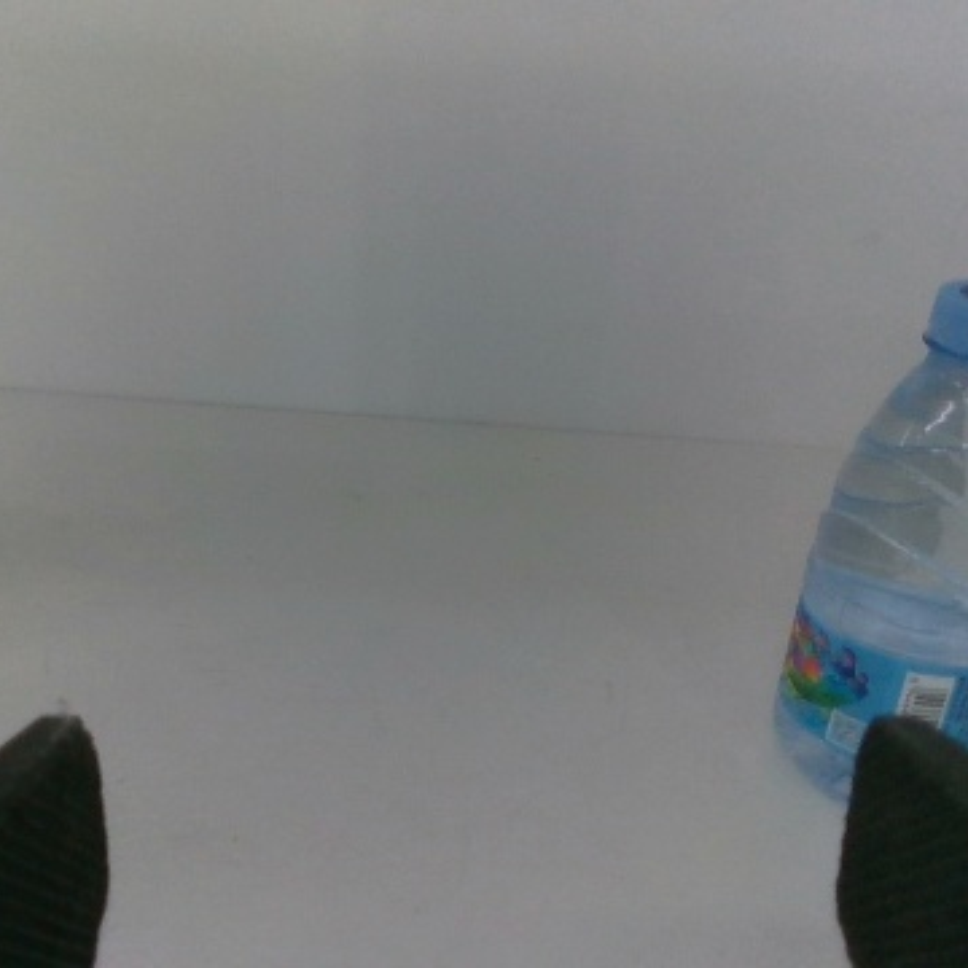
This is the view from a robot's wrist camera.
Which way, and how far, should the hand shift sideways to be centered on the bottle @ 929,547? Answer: 14.4 centimetres right.
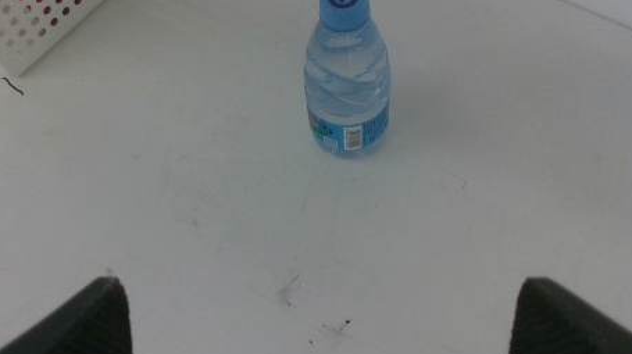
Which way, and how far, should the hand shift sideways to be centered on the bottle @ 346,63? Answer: 3.4 centimetres right.
